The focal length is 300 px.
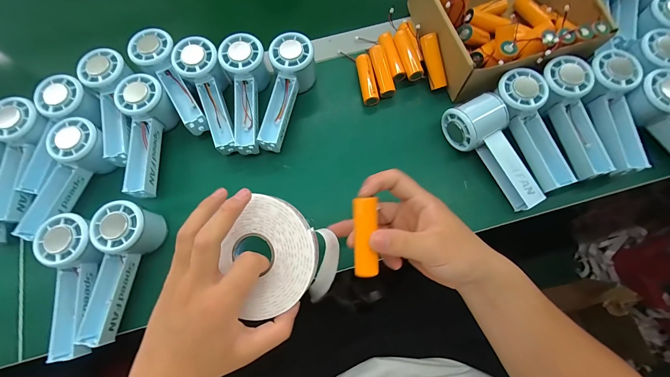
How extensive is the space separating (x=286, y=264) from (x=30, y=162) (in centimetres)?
36.8

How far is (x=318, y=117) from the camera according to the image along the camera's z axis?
1.406ft

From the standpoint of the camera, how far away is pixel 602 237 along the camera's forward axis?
106.8cm

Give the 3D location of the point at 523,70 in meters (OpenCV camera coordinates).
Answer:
(0.230, -0.143, 0.365)

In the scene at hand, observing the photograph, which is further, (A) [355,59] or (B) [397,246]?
(A) [355,59]

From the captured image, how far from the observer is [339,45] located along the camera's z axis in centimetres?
45.6

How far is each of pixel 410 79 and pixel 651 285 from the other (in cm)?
127.4

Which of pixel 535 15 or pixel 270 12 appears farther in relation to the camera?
pixel 270 12

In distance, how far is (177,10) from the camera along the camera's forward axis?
3.494 feet

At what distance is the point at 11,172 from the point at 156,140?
0.18 m

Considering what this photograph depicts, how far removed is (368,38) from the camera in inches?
17.68

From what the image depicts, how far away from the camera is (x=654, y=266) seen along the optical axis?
994 millimetres

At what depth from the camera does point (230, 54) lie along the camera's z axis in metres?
0.38

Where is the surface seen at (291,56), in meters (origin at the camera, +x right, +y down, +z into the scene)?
(-0.055, -0.168, 0.380)

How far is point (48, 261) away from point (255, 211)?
0.24m

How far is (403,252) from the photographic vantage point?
268 millimetres

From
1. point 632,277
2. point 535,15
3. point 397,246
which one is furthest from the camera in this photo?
point 632,277

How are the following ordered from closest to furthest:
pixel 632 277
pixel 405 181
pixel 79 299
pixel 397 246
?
pixel 397 246
pixel 405 181
pixel 79 299
pixel 632 277

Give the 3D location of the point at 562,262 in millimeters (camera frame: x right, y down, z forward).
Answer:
(907, 296, 1195)

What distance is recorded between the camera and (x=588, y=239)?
43.12 inches

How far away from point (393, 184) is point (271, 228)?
12.5 cm

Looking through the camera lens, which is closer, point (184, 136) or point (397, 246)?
point (397, 246)

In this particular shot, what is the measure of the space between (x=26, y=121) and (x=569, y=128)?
0.67m
